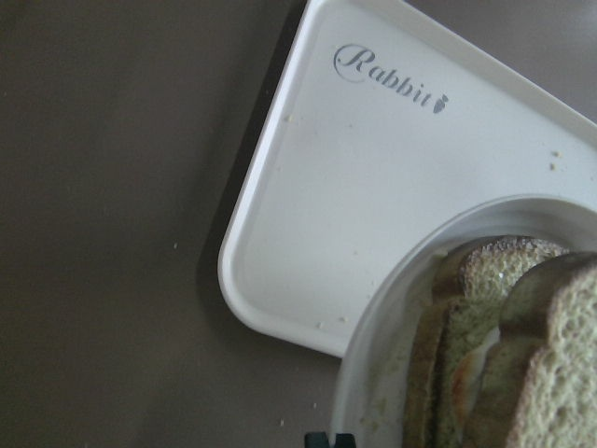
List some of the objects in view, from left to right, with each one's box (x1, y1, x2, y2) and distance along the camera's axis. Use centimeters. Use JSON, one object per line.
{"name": "white tray", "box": [218, 0, 597, 357], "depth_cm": 28.1}
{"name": "bread sandwich", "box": [402, 235, 597, 448], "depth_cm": 14.2}

